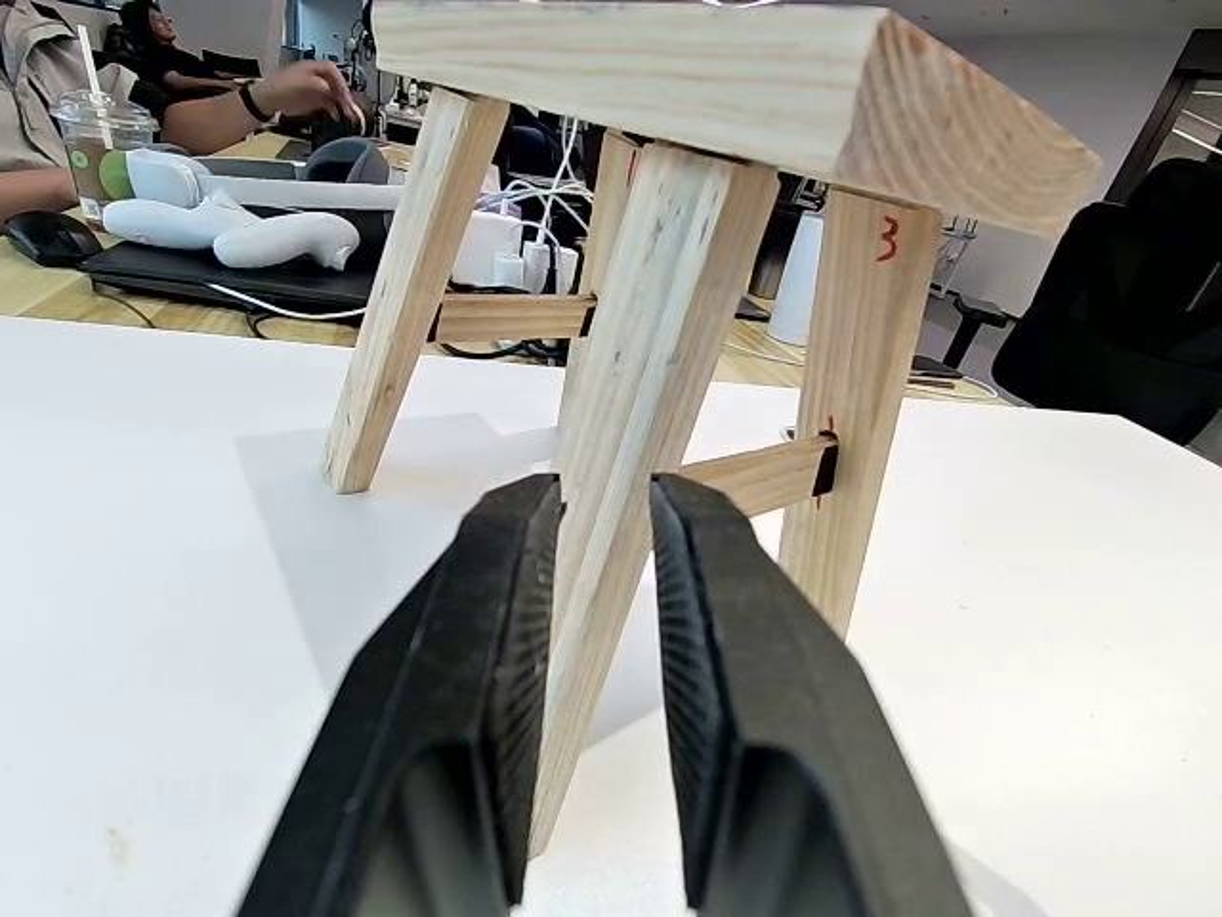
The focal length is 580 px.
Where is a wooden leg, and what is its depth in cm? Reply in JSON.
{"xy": [461, 132], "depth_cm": 23.3}
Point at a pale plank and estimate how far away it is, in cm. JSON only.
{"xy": [846, 96], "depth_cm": 8.9}
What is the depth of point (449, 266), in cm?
26.2
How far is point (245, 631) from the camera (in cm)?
23.2
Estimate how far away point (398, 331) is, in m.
0.27
